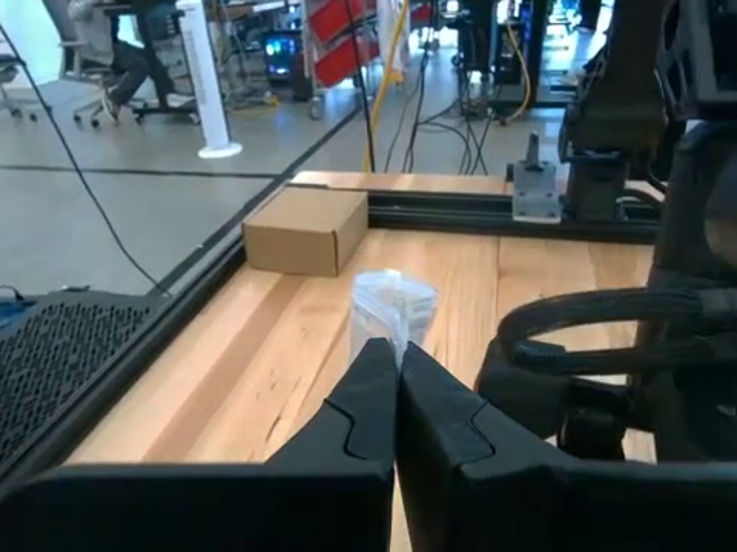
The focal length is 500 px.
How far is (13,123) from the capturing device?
431.2 centimetres

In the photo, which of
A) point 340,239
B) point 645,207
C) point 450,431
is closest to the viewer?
point 450,431

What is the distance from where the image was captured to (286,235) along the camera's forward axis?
501 mm

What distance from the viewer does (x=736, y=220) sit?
0.160 meters

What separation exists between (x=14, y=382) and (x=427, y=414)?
0.724 meters

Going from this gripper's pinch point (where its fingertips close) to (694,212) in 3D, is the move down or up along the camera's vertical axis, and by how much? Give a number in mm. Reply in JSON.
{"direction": "up", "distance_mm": 44}

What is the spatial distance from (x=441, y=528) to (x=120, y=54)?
4.309 meters

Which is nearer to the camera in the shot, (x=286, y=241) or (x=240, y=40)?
(x=286, y=241)

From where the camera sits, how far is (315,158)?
10.051ft

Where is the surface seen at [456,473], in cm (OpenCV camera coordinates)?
(1.0, 2.3, 5.9)

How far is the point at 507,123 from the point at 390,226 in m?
3.074

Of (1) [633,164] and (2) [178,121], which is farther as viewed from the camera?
(2) [178,121]

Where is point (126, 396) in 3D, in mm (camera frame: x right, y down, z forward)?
(-188, 93, 375)

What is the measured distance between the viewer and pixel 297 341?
0.422 m

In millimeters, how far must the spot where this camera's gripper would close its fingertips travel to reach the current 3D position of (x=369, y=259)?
425

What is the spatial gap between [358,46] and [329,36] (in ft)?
0.867

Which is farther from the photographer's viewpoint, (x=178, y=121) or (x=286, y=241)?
(x=178, y=121)

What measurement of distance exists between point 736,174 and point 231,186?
279.9cm

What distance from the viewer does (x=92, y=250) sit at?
2.223m

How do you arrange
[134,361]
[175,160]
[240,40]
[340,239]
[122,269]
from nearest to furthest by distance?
[134,361] → [340,239] → [122,269] → [175,160] → [240,40]

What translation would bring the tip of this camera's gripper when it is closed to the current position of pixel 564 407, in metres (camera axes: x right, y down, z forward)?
(0.081, 0.038, 0.113)

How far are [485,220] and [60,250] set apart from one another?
7.534ft

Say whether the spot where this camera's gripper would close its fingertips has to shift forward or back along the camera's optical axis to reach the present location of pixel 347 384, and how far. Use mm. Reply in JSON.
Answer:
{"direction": "back", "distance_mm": 29}

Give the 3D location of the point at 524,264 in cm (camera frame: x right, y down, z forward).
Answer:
(15.5, -1.2, 50.6)

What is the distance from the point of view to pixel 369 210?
23.37 inches

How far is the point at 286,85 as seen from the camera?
158.39 inches

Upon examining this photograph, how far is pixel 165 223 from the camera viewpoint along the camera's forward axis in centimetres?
241.8
